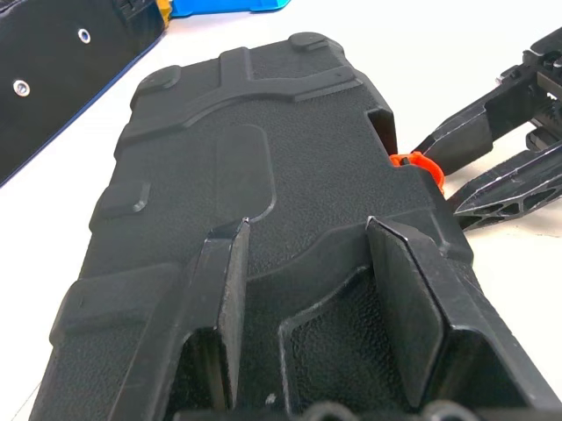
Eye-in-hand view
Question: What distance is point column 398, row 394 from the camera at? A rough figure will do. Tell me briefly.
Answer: The range from the camera to point column 398, row 394 is 3 inches.

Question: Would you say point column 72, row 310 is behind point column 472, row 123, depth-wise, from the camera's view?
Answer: no

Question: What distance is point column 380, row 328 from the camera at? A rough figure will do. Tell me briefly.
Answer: Point column 380, row 328 appears at a camera distance of 3 inches.

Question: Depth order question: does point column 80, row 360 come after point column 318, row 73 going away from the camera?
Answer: no

